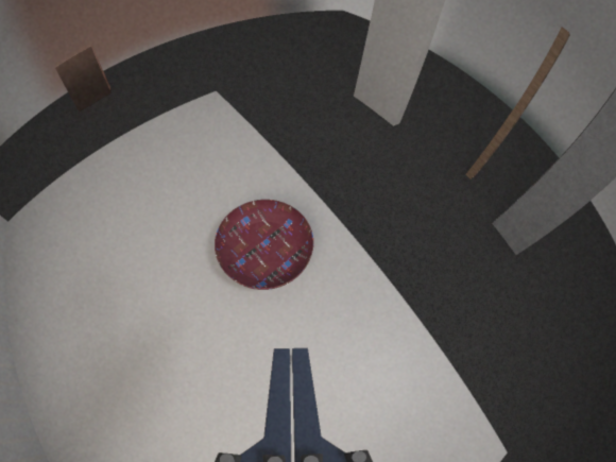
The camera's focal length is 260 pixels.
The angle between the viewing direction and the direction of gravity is 29°.
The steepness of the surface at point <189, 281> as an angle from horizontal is 0°.
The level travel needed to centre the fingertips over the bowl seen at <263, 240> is 0.191 m.
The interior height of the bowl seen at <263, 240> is 0.036 m.
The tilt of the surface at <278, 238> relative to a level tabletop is 0°.
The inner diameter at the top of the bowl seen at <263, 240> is 0.162 m.
